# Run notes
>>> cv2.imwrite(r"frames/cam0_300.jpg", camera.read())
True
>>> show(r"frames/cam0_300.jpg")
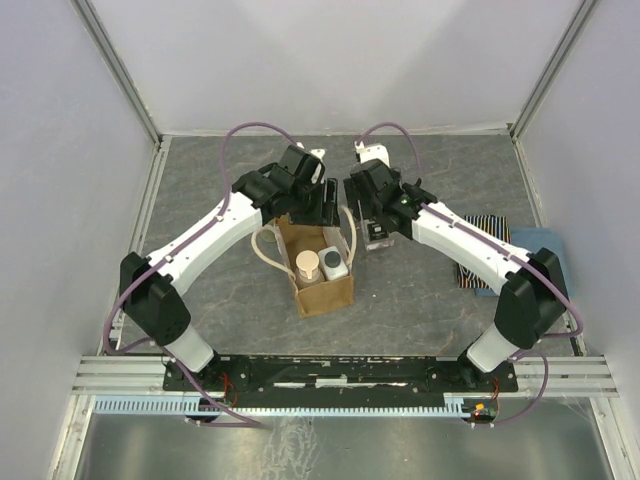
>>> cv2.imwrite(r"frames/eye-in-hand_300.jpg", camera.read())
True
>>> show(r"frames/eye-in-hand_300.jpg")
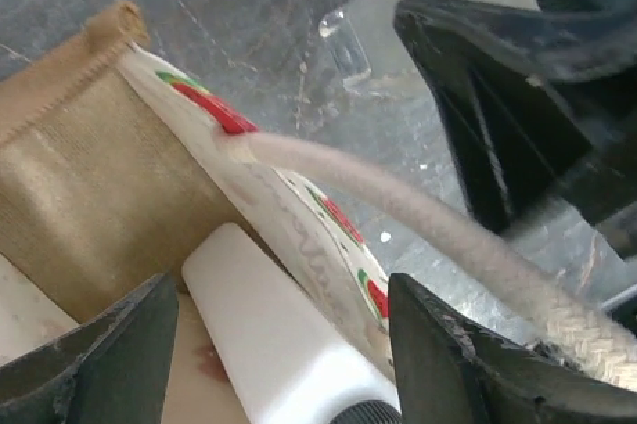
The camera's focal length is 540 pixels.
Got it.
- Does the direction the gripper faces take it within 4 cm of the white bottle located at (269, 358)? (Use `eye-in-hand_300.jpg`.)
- no
